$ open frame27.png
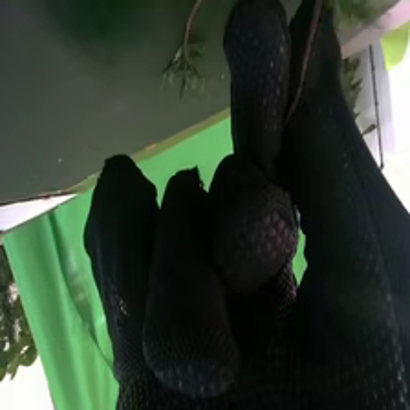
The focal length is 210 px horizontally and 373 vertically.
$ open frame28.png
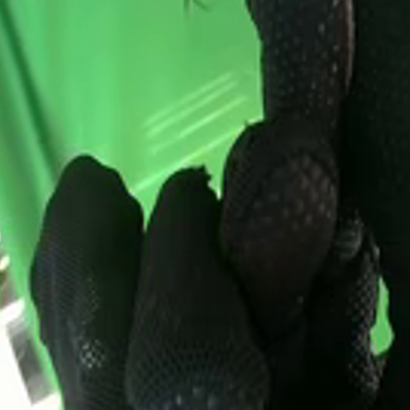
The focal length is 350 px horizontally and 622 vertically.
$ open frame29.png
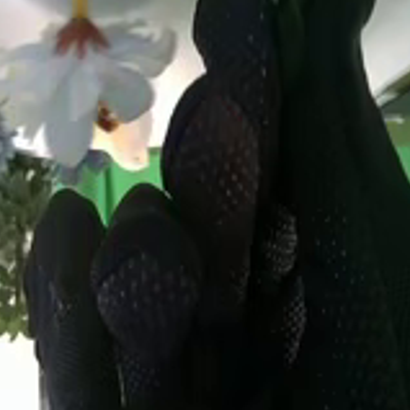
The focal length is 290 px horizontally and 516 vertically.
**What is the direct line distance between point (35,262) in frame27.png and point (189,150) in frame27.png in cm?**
95.4 centimeters

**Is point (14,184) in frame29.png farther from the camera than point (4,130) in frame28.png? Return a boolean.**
true

